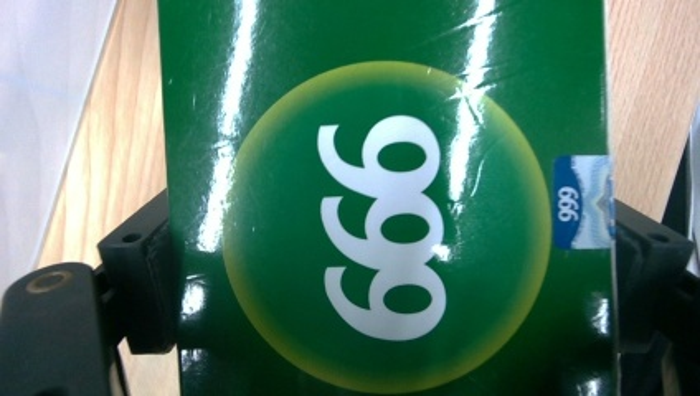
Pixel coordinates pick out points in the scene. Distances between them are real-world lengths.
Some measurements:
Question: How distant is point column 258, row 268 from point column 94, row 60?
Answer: approx. 5.0 in

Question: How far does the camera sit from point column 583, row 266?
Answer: approx. 2.6 in

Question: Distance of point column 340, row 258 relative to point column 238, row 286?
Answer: approx. 0.8 in

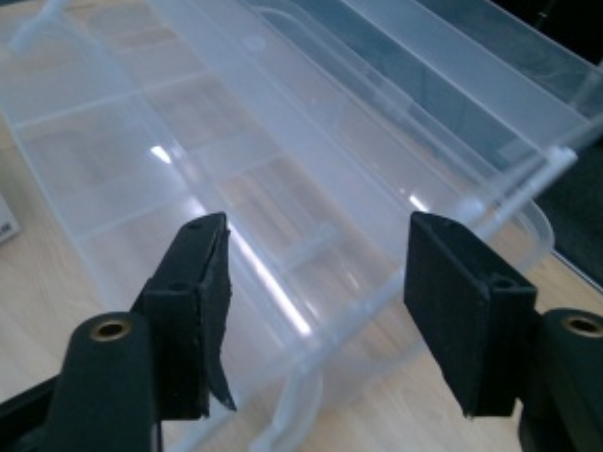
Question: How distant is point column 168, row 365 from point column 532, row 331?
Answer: approx. 2.3 in

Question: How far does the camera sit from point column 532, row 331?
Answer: approx. 2.9 in

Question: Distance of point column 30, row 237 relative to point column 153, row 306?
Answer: approx. 11.4 in

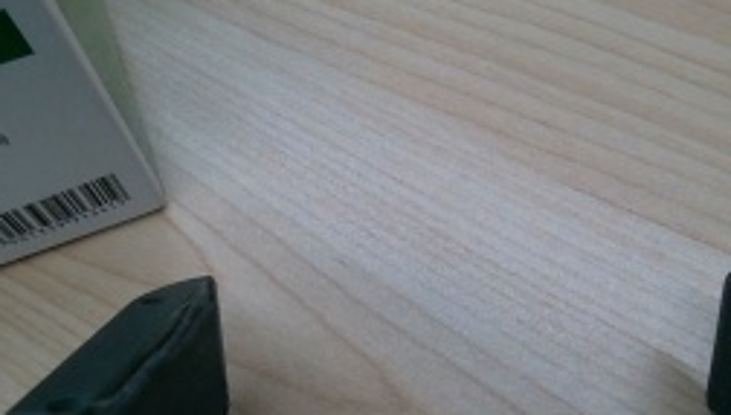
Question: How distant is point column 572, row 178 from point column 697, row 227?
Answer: approx. 1.0 in

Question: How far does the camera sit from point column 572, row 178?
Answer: approx. 4.9 in

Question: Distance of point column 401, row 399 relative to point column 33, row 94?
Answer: approx. 3.0 in

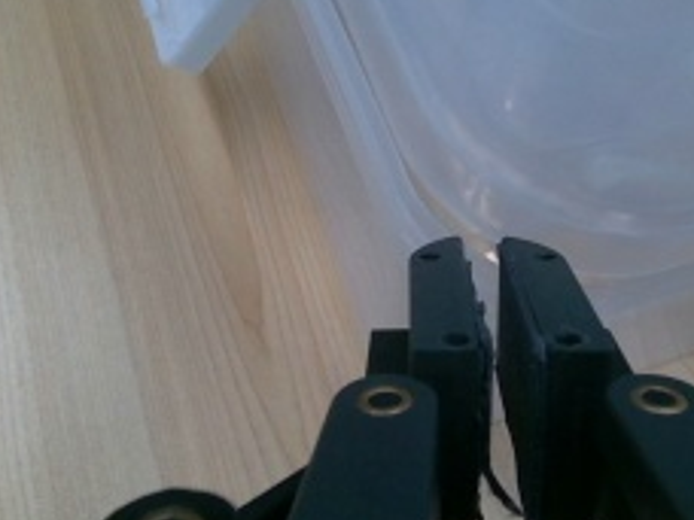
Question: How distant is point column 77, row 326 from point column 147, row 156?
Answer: approx. 2.7 in

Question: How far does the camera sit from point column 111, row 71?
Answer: approx. 10.6 in

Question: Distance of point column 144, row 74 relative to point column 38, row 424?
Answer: approx. 5.5 in

